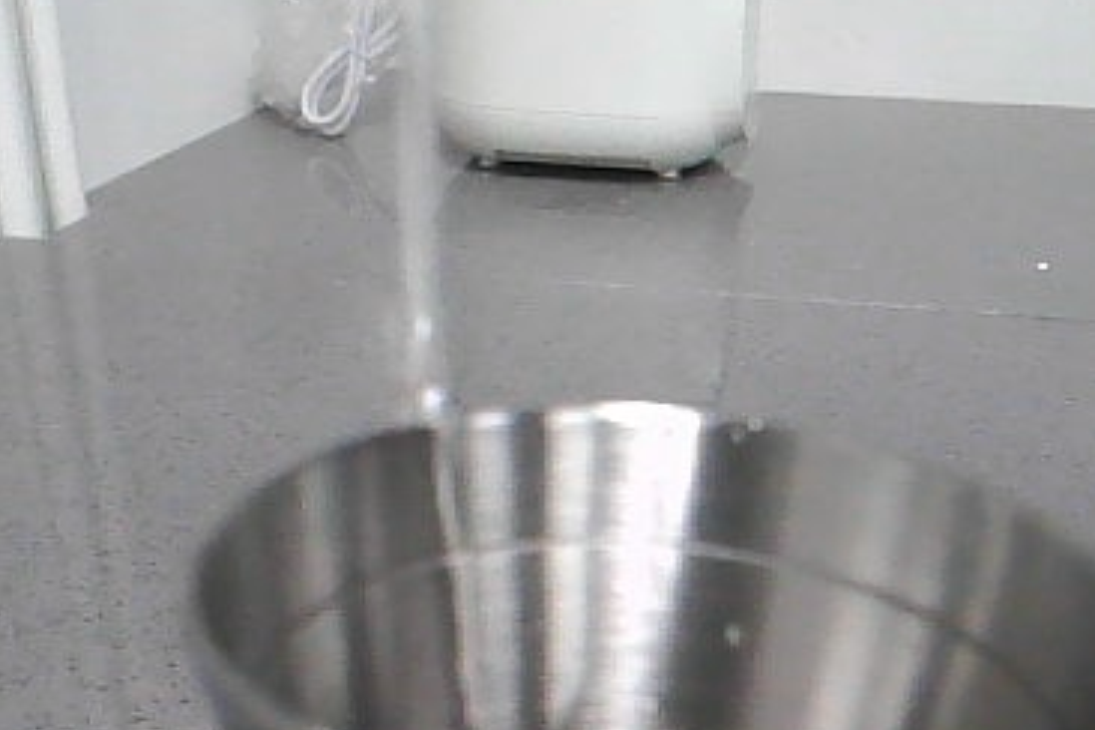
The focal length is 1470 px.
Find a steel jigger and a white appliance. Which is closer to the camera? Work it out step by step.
Steel jigger: at (671, 659), depth ~ 9.3 cm
White appliance: at (596, 31), depth ~ 89.9 cm
Comparison: 9.3 < 89.9
Answer: steel jigger
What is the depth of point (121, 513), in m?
0.496
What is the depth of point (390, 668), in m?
0.088
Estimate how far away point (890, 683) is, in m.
0.088
